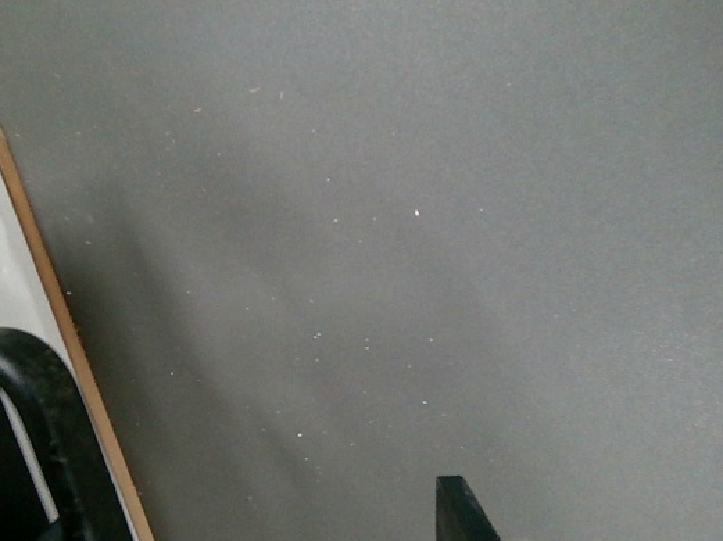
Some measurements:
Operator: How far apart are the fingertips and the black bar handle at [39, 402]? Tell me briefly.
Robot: Roughly 8.3 cm.
